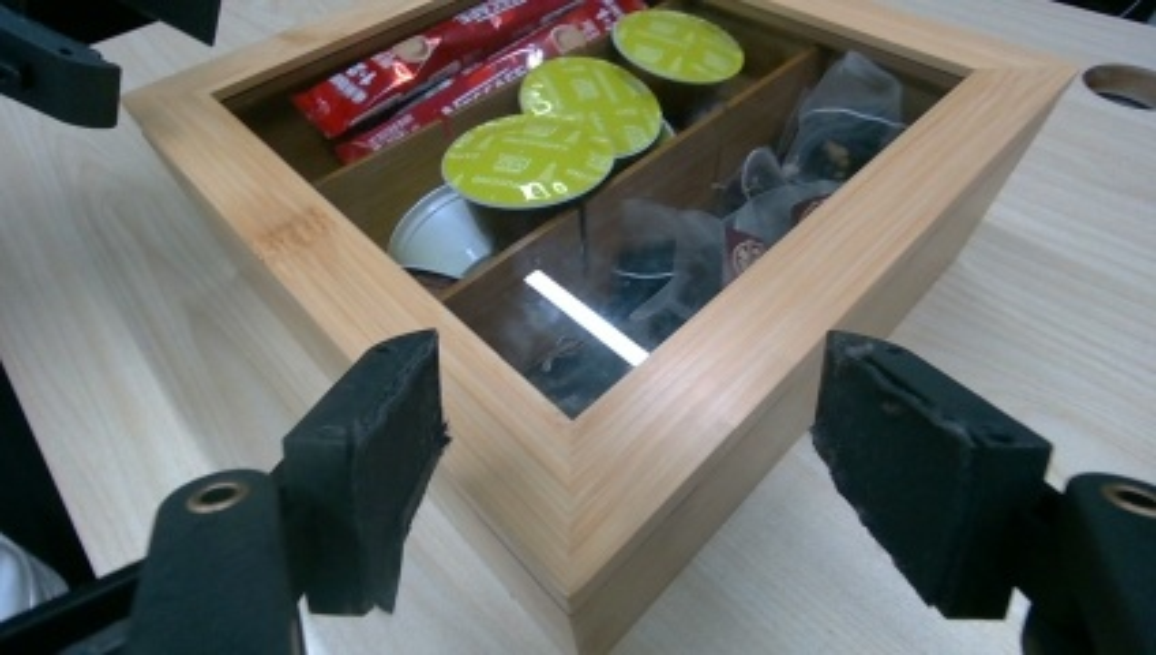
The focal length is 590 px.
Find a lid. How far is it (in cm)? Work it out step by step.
Position in the image: (669, 42)
Opposite edges: (613, 30), (743, 63)
Span in pixels = sqrt((743 - 613)^2 + (63 - 30)^2) = 134 px
Real span ≈ 5.3 cm
Distance = focal length * real span / span in pixels = 590 * 5.3 / 134 = 23.3 cm
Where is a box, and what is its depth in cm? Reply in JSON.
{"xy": [587, 495], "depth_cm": 10.8}
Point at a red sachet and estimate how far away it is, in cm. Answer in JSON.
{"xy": [388, 77], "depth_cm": 22.3}
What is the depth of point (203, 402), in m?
0.229
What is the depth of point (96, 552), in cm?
19.4
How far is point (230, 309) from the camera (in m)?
0.259
